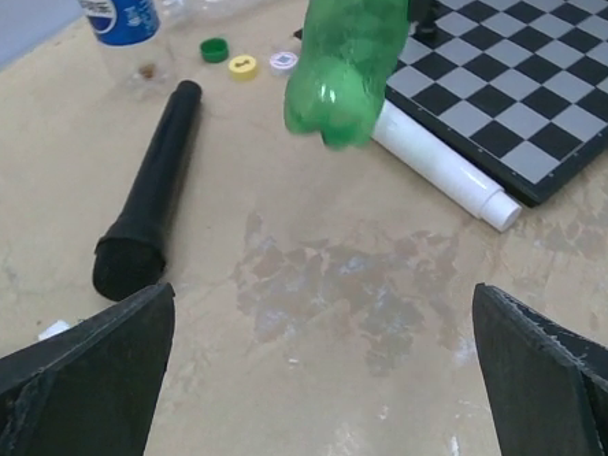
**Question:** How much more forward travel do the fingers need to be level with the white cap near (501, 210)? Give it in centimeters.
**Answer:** approx. 19 cm

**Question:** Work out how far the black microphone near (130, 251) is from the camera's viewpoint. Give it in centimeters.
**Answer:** approx. 37 cm

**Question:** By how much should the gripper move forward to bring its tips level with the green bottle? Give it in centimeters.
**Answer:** approx. 18 cm

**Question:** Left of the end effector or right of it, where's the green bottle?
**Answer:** right

